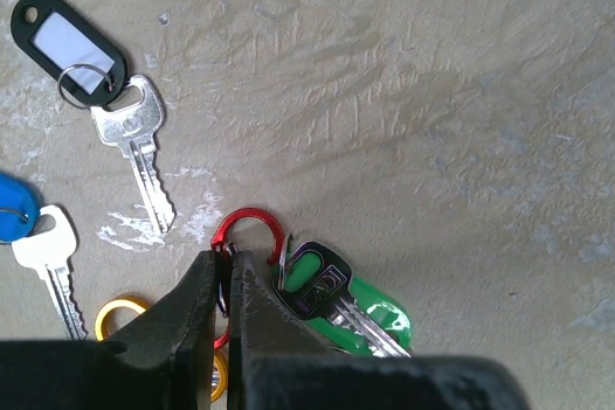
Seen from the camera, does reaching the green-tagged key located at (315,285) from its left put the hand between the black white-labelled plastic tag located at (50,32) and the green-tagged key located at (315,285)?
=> Yes.
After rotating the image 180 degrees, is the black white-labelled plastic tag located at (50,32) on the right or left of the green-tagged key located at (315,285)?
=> Right.
